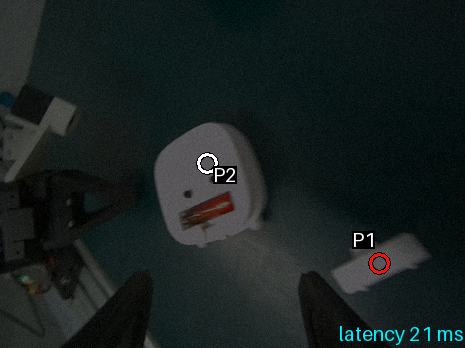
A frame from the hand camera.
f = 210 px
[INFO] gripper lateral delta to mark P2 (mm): left 15
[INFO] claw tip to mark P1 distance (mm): 125
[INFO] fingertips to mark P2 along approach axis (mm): 98
